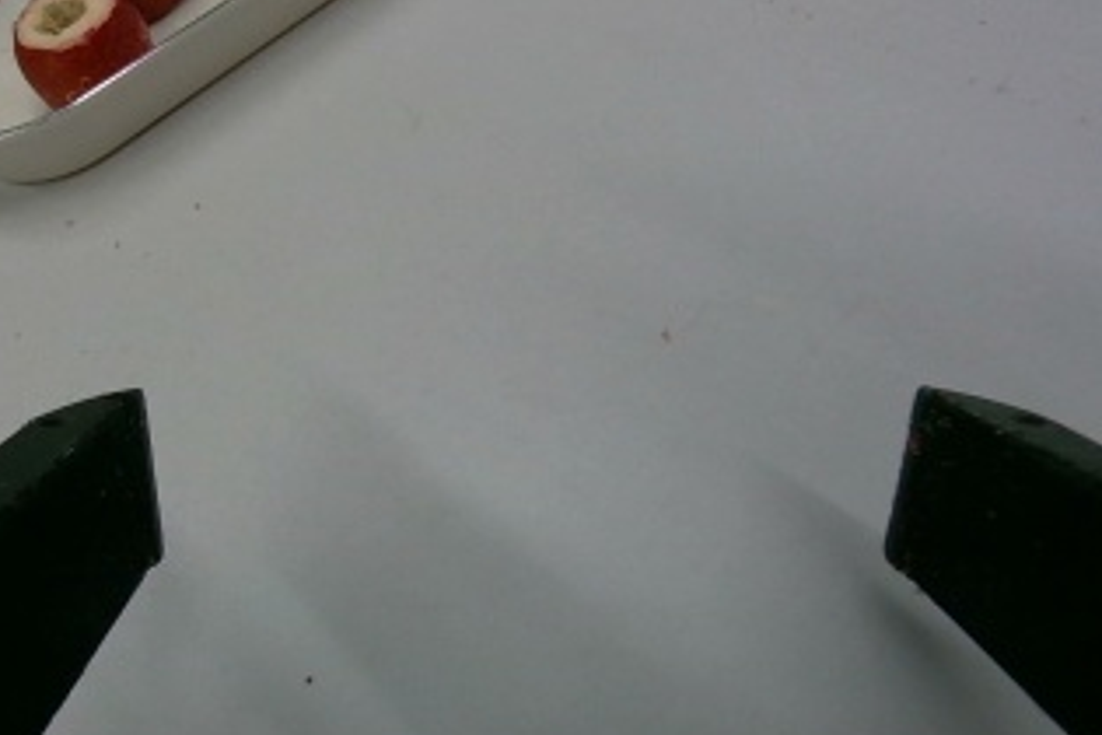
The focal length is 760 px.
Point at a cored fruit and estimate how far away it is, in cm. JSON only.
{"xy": [82, 36], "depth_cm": 16.7}
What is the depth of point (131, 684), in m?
0.109
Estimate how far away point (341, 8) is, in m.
0.198
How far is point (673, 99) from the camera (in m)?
0.160
